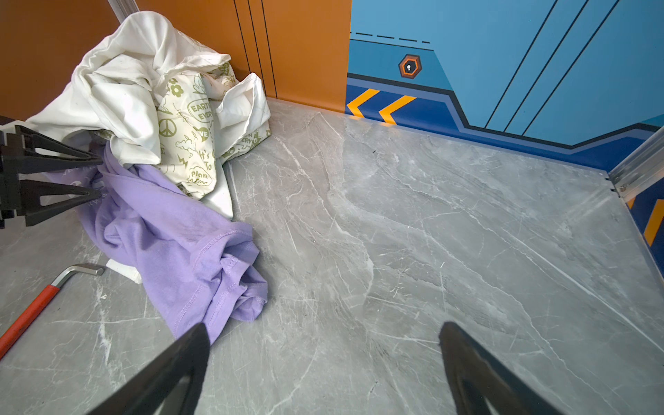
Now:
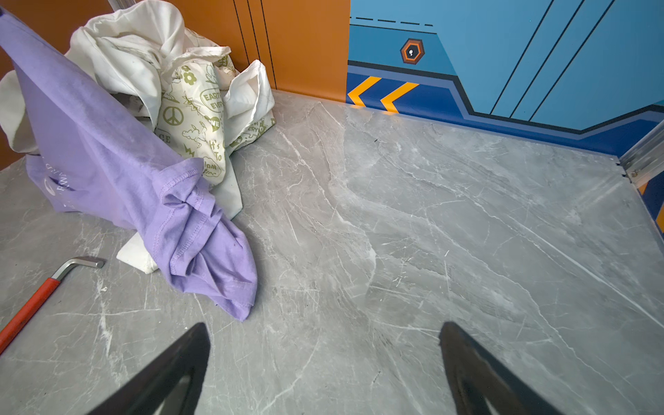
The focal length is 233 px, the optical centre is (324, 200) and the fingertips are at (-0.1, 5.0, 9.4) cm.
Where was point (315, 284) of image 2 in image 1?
[314, 294]
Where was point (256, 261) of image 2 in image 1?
[256, 270]
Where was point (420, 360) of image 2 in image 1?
[415, 370]
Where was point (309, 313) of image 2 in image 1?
[307, 322]
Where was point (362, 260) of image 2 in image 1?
[360, 270]
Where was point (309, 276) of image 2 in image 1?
[307, 285]
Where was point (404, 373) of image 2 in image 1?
[401, 384]
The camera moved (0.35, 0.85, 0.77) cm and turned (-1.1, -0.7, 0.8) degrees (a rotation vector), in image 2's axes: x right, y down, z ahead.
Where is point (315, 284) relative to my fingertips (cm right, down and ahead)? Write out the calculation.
Match in image 1: (314, 294)
Lens distortion: small
With the camera's turn undone = (314, 294) rotated by (1.1, 0.7, -0.8) degrees = (318, 289)
Shift in y = 289 − 284 = 5 px, too small to triangulate
Depth ≈ 31.0 cm
Right of the camera ≈ -1.1 cm
Down from the camera ≈ 10.5 cm
Offset = (right, down, depth) − fingertips = (-1.1, 10.5, 31.0) − (-0.1, 5.0, 9.4) = (-1.0, 5.5, 21.6) cm
If I closed now, would that point be between the fingertips? no
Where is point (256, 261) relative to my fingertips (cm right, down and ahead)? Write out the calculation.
Match in image 1: (256, 270)
Lens distortion: small
With the camera's turn undone = (256, 270) rotated by (1.1, 0.7, -0.8) degrees = (260, 266)
Shift in y = 266 − 261 = 5 px, too small to triangulate
Depth ≈ 33.1 cm
Right of the camera ≈ -9.6 cm
Down from the camera ≈ 8.1 cm
Offset = (right, down, depth) − fingertips = (-9.6, 8.1, 33.1) − (-0.1, 5.0, 9.4) = (-9.5, 3.1, 23.7) cm
If I closed now, would that point be between the fingertips? no
